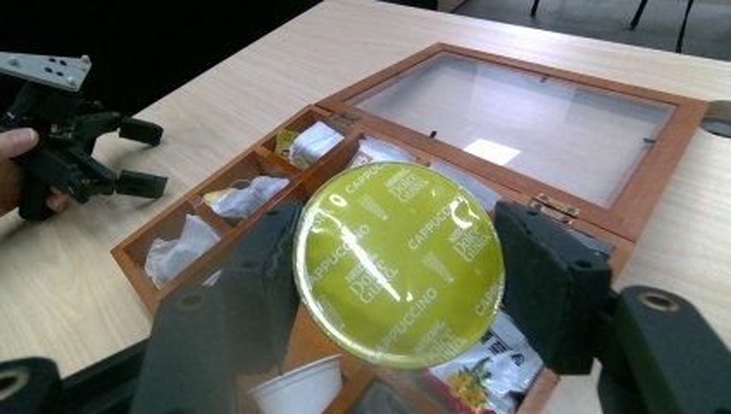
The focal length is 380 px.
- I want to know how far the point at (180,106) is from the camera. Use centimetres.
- about 48.4 centimetres
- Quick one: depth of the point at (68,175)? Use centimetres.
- about 30.9 centimetres
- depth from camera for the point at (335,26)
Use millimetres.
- about 552 millimetres
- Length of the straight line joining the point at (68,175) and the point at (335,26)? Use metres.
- about 0.397 metres
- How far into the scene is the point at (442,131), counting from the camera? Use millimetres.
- about 350 millimetres
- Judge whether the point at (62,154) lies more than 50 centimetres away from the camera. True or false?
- false
